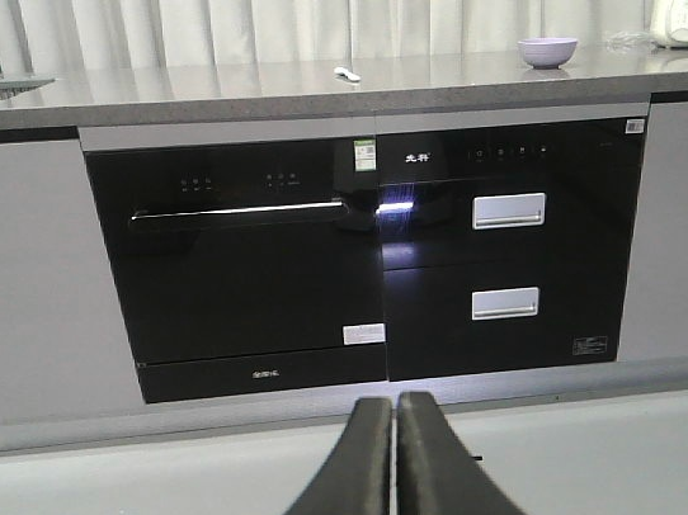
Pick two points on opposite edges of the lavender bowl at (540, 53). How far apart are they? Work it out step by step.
True size ≈ 12.3 cm
Opposite edges: (521, 53), (573, 53)
Size in the image = 573 − 521 = 52 px
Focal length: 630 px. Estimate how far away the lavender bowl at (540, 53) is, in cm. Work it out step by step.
Distance from the camera = focal length × true size / size in the image = 630 × 12.3 / 52 = 149.0 cm
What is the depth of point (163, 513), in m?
1.402
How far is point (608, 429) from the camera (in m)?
1.517
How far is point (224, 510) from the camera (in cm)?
139.6
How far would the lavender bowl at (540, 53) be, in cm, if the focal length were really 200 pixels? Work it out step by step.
Distance from the camera = focal length × true size / size in the image = 200 × 12.3 / 52 = 47.3 cm
